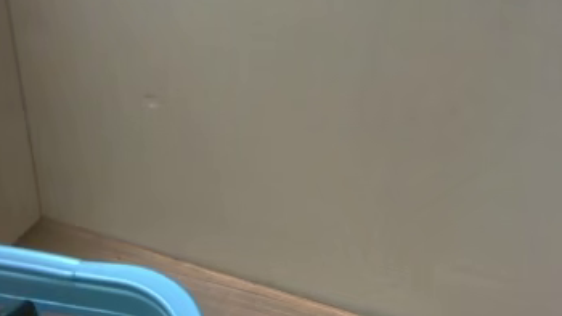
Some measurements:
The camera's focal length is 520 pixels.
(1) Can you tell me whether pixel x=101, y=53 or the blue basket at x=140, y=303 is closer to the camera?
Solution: the blue basket at x=140, y=303
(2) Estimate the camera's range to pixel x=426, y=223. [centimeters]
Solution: 60.5 centimeters
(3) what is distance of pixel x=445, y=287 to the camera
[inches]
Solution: 25.6 inches
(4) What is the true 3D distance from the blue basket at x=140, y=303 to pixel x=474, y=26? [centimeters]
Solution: 36.7 centimeters
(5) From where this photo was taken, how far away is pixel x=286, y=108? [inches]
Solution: 22.6 inches
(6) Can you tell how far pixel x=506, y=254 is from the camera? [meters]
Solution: 0.595 meters
